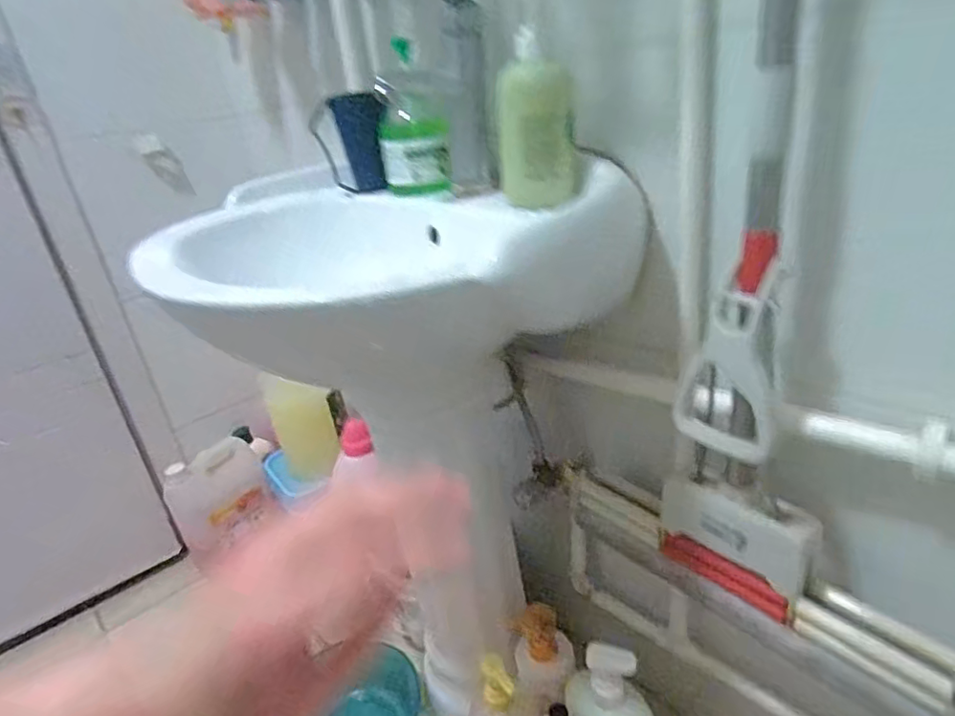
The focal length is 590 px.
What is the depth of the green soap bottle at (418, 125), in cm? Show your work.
Endpoints: (408, 39), (415, 195)
Physical span ≈ 18.3 cm
Span in pixels = √((415 - 408)² + (195 - 39)²) = 156 px
Distance from the camera = focal length · physical span / span in pixels = 590 · 18.3 / 156 = 69.2 cm
